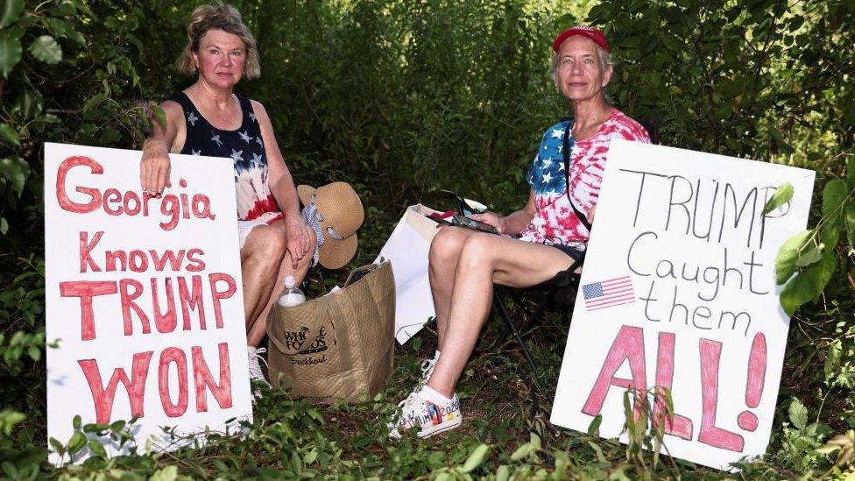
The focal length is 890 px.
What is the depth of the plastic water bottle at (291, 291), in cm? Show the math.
Edges: (291, 275), (291, 306)
Real size ≈ 12.2 cm
Apparent size = 306 - 275 = 31 px
Distance from the camera = focal length * real size / apparent size = 890 * 12.2 / 31 = 350.3 cm
